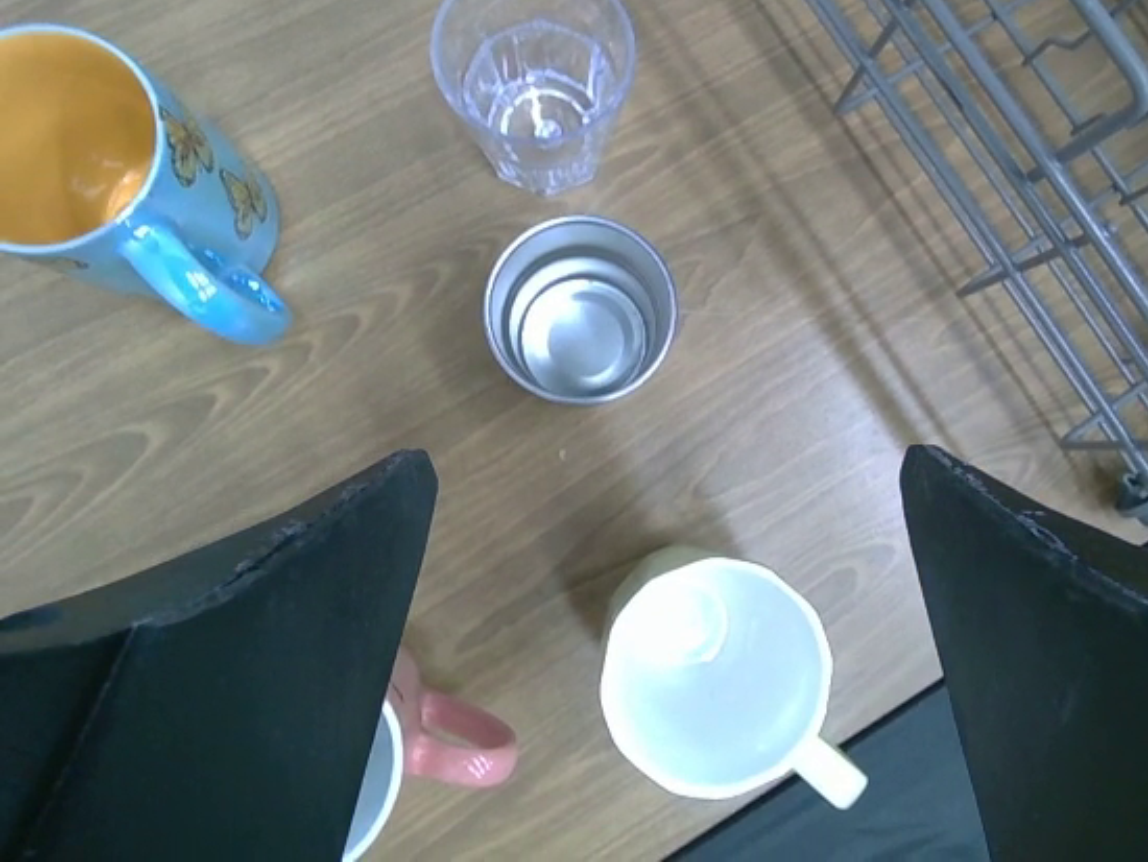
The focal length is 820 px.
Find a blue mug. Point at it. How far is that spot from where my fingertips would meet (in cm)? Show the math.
Where the fingertips would meet: at (661, 456), depth ≈ 14.9 cm
Blue mug: at (103, 172), depth ≈ 36.6 cm
Ahead = object depth − fingertip depth = 36.6 − 14.9 = 21.7 cm
Right of the fingertips ≈ -25.6 cm
Down from the fingertips ≈ -10.2 cm
Distance = √(ahead² + right² + down²) = √(21.7² + (-25.6)² + (-10.2)²) = 35.1 cm
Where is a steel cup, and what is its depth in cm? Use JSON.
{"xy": [583, 307], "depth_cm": 40.8}
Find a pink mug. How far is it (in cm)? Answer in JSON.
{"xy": [431, 750], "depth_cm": 29.9}
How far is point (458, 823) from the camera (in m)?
0.373
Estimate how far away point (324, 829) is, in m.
0.103
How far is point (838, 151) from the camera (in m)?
0.433
